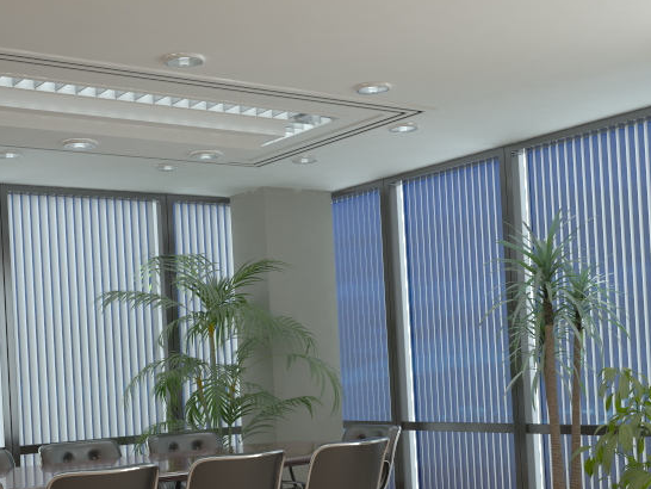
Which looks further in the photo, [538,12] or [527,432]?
[527,432]

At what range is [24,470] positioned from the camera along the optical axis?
6.74 m

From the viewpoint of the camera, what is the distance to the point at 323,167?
9.20 metres

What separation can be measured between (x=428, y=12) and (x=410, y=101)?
5.81ft

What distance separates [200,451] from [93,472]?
7.60 ft

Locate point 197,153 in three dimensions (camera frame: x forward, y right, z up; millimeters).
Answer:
(7347, -885, 622)

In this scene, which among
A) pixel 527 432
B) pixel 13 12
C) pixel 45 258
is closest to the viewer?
pixel 13 12

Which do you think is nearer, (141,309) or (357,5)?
(357,5)

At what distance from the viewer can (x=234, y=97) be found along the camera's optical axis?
22.0 ft

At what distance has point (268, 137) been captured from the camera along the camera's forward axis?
7445mm

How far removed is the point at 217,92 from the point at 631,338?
3.58 meters

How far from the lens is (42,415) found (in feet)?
29.9

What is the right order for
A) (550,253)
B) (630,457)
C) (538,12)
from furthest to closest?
(550,253)
(630,457)
(538,12)

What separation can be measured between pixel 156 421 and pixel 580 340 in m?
4.62

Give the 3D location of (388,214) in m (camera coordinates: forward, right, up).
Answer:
(9.82, 0.58, 0.27)

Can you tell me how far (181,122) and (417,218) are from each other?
132 inches

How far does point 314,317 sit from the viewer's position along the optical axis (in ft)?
33.2

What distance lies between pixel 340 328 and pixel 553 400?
12.2 ft

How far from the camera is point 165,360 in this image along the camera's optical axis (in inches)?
354

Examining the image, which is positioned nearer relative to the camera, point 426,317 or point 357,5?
point 357,5

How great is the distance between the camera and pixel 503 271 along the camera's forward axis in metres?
8.85

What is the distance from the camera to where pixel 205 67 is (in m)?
6.03

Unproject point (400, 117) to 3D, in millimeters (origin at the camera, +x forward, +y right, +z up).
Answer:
(7439, 516, 872)
